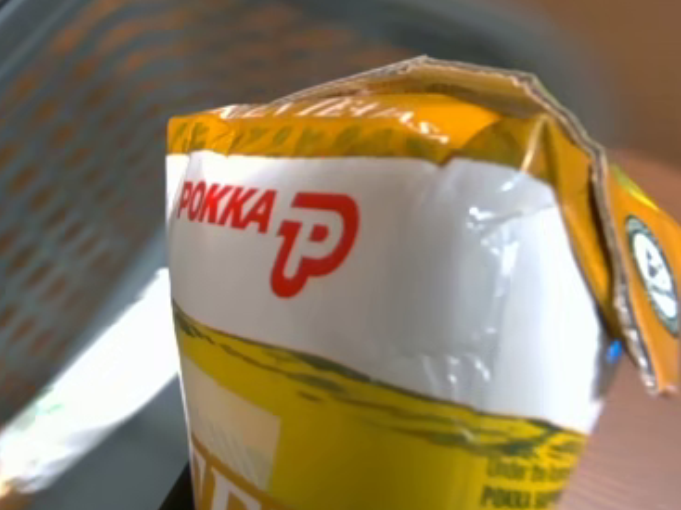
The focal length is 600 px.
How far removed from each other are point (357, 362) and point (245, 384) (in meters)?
0.015

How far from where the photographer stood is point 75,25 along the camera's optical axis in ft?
1.125

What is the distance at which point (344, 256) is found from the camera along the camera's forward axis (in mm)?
68

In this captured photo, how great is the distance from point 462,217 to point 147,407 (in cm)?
44.0

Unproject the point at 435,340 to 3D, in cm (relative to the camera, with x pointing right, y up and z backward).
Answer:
(1.0, -0.9, -6.4)

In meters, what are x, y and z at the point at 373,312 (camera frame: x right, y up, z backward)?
(0.003, -0.006, -0.065)

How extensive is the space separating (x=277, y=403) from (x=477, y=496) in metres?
0.024

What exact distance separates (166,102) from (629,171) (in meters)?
0.430

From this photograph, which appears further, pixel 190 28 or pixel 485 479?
pixel 190 28

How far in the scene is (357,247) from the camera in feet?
0.220

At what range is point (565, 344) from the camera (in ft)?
0.224

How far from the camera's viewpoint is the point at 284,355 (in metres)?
0.069

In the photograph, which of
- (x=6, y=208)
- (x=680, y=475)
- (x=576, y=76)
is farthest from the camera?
(x=680, y=475)

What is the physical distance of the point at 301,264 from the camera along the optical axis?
0.070 m

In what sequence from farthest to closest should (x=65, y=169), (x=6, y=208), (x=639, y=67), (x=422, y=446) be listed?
(x=639, y=67) > (x=65, y=169) > (x=6, y=208) > (x=422, y=446)

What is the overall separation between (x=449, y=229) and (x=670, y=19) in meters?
0.527

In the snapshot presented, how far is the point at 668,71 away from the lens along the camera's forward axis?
1.724 feet

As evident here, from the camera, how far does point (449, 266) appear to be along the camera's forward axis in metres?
0.064

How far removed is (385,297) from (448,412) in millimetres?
13

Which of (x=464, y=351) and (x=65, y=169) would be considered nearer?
(x=464, y=351)

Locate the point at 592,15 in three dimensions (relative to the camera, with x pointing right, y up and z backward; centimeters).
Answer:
(21.5, 20.5, -52.2)

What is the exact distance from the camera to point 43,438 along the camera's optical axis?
0.433 meters

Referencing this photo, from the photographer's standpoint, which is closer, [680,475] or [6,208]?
[6,208]
